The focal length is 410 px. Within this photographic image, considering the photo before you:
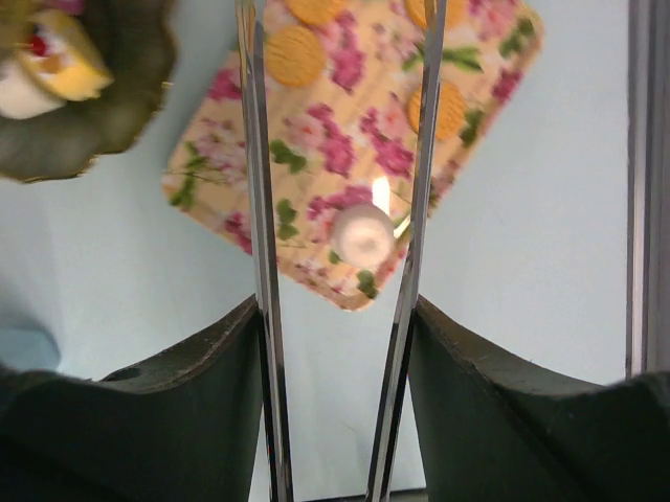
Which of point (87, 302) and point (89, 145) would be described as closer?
point (89, 145)

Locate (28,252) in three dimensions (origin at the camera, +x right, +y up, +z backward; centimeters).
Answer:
(-28.4, 0.1, -36.9)

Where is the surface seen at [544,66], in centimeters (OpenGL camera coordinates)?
(17.6, 16.1, -34.8)

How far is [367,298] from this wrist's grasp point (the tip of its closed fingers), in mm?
223

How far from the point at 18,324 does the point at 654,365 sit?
61.8cm

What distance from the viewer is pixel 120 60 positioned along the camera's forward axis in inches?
12.91

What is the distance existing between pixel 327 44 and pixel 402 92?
7.4 centimetres

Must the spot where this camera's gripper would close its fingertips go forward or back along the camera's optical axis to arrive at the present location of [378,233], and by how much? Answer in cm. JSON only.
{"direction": "forward", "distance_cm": 19.3}

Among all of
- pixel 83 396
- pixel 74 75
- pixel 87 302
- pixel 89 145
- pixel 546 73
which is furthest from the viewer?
pixel 87 302

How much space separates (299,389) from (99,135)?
287 millimetres

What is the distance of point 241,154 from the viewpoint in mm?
354

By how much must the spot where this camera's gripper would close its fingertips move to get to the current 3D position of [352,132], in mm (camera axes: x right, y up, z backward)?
(12, 121, -202)

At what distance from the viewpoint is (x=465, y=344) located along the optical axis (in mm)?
93

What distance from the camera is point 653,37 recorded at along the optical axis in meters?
0.35

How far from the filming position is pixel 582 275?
0.38 meters

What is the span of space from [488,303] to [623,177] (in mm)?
166

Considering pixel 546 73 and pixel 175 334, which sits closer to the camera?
pixel 546 73

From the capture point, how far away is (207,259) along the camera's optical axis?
0.37 m

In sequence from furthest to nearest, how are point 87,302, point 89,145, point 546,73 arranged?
point 87,302 > point 546,73 > point 89,145

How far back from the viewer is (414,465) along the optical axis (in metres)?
0.42

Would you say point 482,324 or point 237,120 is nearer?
point 237,120

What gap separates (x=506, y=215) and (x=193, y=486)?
0.36 m

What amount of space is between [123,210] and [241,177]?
4.40 inches

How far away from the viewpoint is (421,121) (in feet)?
1.13

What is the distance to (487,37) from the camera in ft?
1.12

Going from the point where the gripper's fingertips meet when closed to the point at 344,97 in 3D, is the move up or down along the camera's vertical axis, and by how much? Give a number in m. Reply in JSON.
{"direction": "up", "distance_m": 0.149}

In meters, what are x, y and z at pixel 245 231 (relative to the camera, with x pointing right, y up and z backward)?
(-0.084, 0.020, -0.367)
